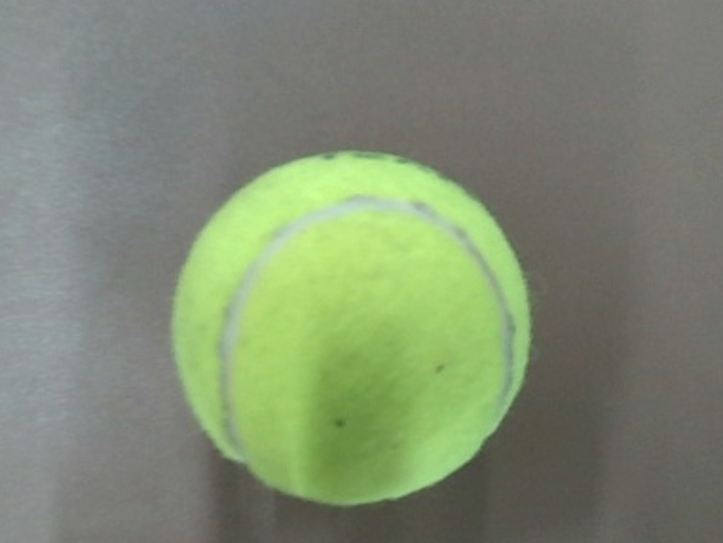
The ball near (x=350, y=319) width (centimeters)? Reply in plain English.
6.3 cm
